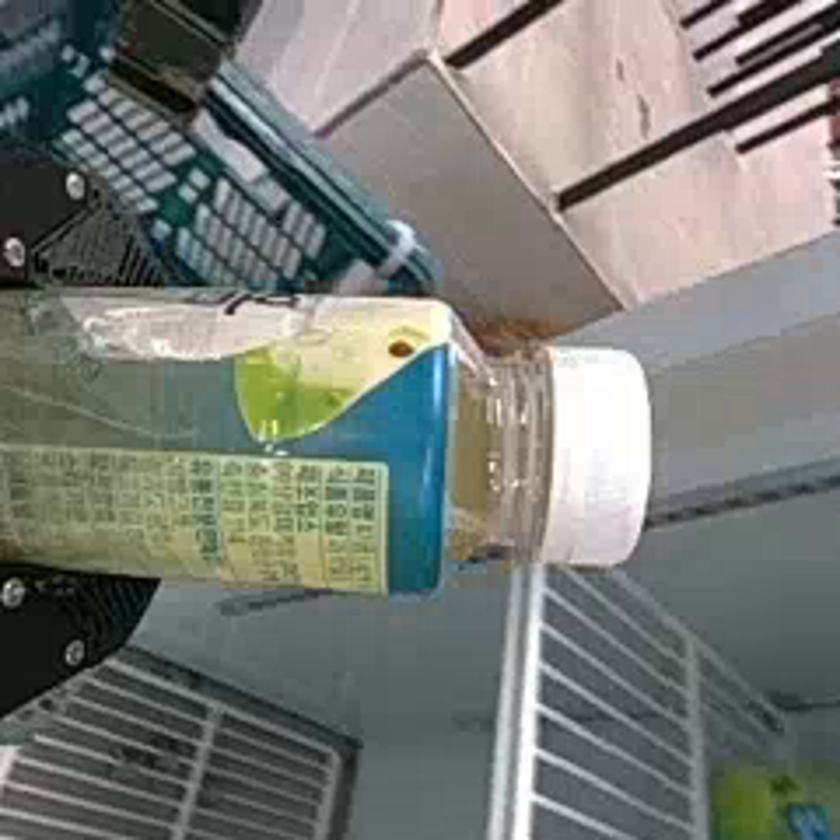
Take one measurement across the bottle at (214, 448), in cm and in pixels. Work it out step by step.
True span ≈ 5.1 cm
Endpoints: (209, 579), (221, 292)
Span in pixels = √((221 - 209)² + (579 - 292)²) = 287 px
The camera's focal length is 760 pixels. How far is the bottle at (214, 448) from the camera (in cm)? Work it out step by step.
Distance = focal length · true span / span in pixels = 760 · 5.1 / 287 = 13.5 cm
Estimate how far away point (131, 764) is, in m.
0.652
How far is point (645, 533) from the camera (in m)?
0.362
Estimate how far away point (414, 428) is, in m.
0.124
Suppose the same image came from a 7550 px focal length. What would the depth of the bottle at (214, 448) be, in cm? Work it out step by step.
Distance = focal length · true span / span in pixels = 7550 · 5.1 / 287 = 134.2 cm
